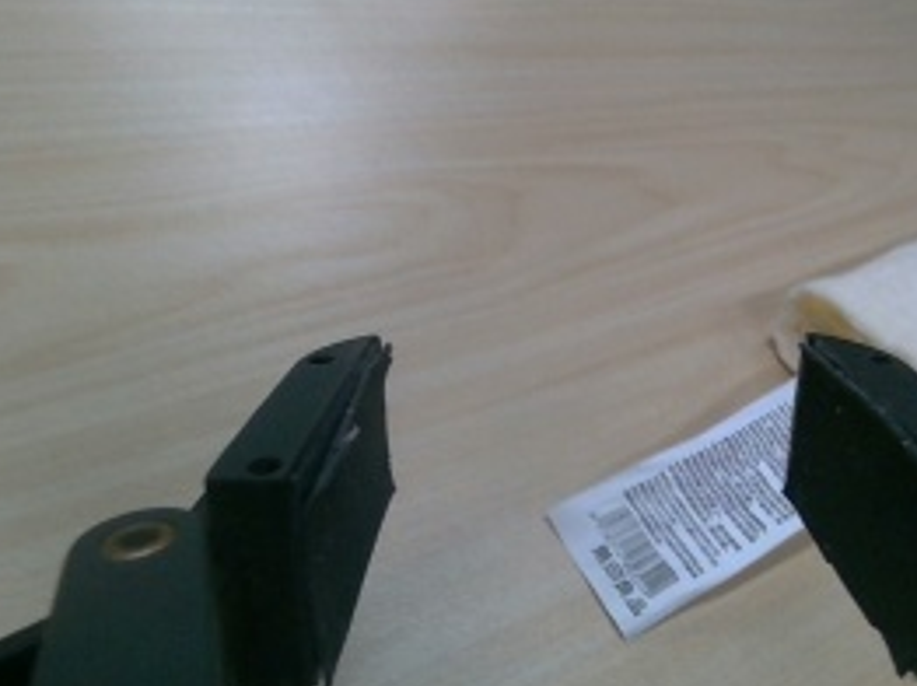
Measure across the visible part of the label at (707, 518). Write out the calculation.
Actual size ≈ 3.1 cm
Endpoints: (669, 448), (737, 575)
Size in pixels = √((737 − 669)² + (575 − 448)²) = 144 px
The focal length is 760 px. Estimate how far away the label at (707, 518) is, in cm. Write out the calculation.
Distance = focal length × actual size ÷ size in pixels = 760 × 3.1 ÷ 144 = 16.4 cm
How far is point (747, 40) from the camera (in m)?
0.344
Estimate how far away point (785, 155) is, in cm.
28.2
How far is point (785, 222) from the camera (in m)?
0.252
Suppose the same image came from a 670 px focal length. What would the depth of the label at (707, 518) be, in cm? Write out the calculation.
Distance = focal length × actual size ÷ size in pixels = 670 × 3.1 ÷ 144 = 14.4 cm
